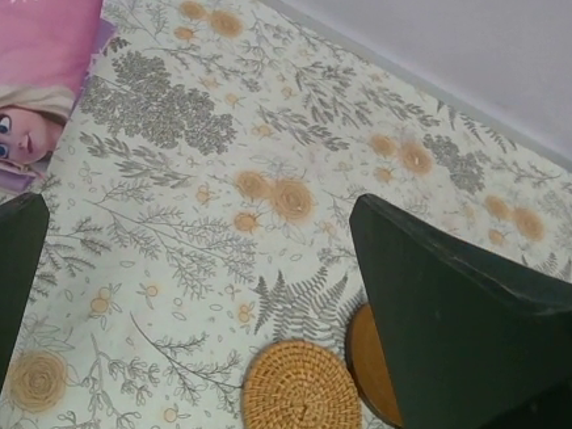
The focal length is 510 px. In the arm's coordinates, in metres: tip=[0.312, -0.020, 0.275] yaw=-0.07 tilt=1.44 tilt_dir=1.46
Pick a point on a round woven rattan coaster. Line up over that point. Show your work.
Round woven rattan coaster: pixel (302, 406)
Where the gripper would land: (89, 358)
Gap right in the image: about 0.163 m
Gap up in the image: about -0.028 m
Image right, in the arm's axes = (cos(yaw), sin(yaw)) = (cos(-0.07), sin(-0.07)) = (0.998, -0.070)
Image up, in the arm's axes = (-sin(yaw), cos(yaw)) = (0.070, 0.998)
Move = gap right * image right + gap up * image up = 0.163 * (0.998, -0.070) + (-0.028) * (0.070, 0.998) = (0.161, -0.039) m
Goal = tip + move = (0.312, -0.020) + (0.161, -0.039) = (0.473, -0.059) m
Distance to move = sqrt(0.161^2 + (-0.039)^2) = 0.166 m
Already lined up (within 0.02 m)? 0.166 >= 0.02, so no
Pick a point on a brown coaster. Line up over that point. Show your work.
Brown coaster: pixel (366, 360)
Where the gripper would land: (89, 358)
Gap right in the image: about 0.222 m
Gap up in the image: about 0.008 m
Image right, in the arm's axes = (cos(yaw), sin(yaw)) = (cos(-0.07), sin(-0.07)) = (0.998, -0.070)
Image up, in the arm's axes = (-sin(yaw), cos(yaw)) = (0.070, 0.998)
Move = gap right * image right + gap up * image up = 0.222 * (0.998, -0.070) + 0.008 * (0.070, 0.998) = (0.222, -0.008) m
Goal = tip + move = (0.312, -0.020) + (0.222, -0.008) = (0.534, -0.028) m
Distance to move = sqrt(0.222^2 + (-0.008)^2) = 0.222 m
Already lined up (within 0.02 m)? 0.222 >= 0.02, so no
